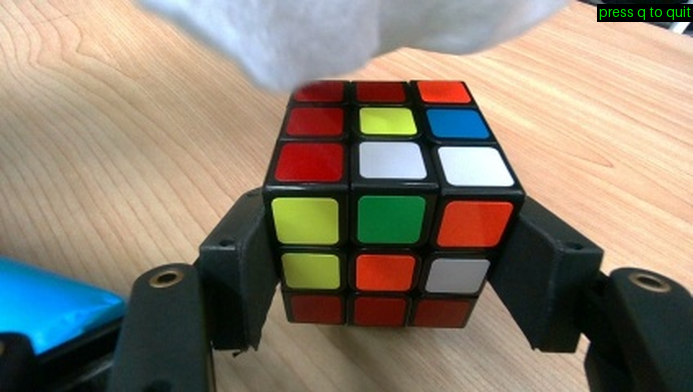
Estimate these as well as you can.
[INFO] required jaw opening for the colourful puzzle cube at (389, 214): 5.3cm
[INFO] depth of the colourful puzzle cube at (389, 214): 7.4cm
